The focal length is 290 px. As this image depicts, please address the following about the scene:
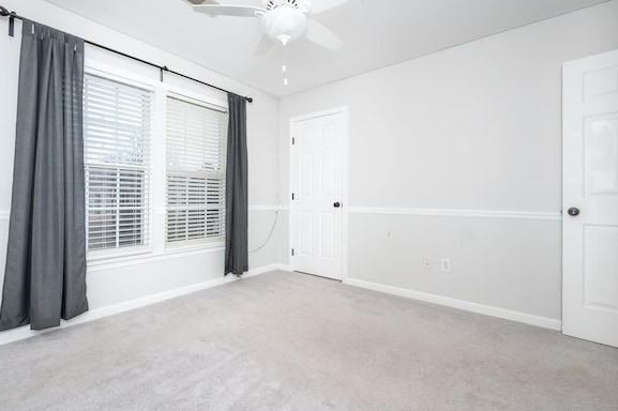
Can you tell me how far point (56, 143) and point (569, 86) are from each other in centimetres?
409

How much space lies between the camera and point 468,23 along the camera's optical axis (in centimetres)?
254

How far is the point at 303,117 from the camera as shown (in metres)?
4.06

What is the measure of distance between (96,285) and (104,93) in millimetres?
1722

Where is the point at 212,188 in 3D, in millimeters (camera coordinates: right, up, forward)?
(-1208, 208, 3509)

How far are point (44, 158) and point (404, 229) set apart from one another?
3.33m

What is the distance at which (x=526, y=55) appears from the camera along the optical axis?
102 inches

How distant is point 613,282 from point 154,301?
3.94 m

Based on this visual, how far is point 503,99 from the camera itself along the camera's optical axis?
2.69 metres

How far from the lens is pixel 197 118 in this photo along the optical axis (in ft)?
10.8

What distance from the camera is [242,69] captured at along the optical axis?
3.37 metres

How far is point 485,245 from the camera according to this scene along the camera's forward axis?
2.78m

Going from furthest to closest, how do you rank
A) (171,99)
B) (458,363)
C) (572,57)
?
(171,99) → (572,57) → (458,363)

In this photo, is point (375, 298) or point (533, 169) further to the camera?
point (375, 298)

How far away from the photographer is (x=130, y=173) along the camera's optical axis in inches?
107

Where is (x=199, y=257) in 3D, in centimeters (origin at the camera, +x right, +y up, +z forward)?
(-129, -61, 332)

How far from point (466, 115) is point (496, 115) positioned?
0.82 feet

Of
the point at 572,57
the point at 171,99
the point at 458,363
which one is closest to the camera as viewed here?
the point at 458,363

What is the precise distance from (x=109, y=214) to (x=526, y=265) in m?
3.81

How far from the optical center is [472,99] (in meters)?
2.84

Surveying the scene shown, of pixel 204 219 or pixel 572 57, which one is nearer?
pixel 572 57

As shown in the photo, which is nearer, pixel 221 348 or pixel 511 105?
pixel 221 348

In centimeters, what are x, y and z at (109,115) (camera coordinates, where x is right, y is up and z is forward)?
(-183, 83, 255)
